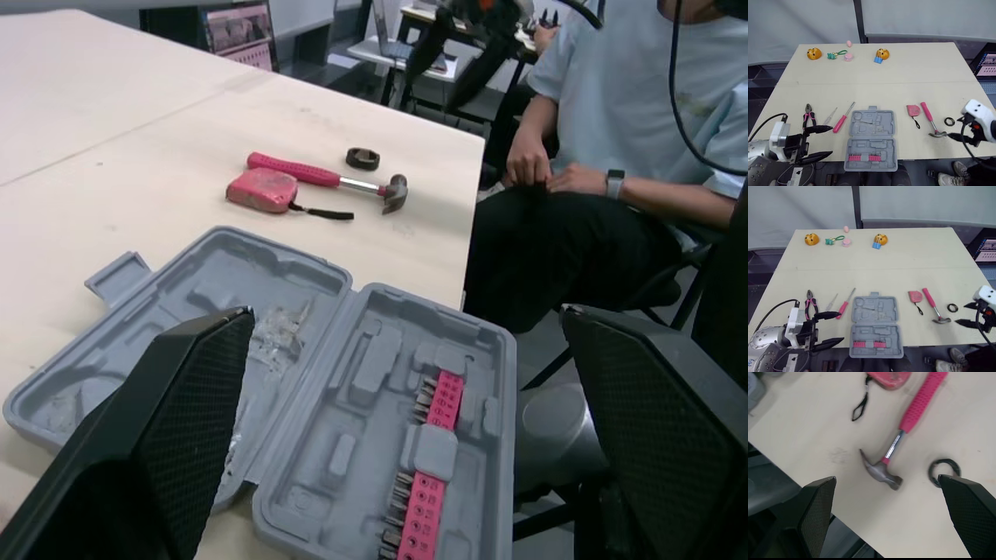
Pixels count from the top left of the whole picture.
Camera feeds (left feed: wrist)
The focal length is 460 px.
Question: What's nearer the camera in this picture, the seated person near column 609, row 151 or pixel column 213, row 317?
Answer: pixel column 213, row 317

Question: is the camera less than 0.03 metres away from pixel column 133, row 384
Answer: no

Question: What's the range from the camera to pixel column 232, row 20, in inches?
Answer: 40.8 inches

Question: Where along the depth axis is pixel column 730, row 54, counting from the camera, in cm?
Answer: 81.9 centimetres

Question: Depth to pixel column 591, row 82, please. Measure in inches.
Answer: 36.5 inches

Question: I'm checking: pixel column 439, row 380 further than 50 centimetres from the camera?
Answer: no

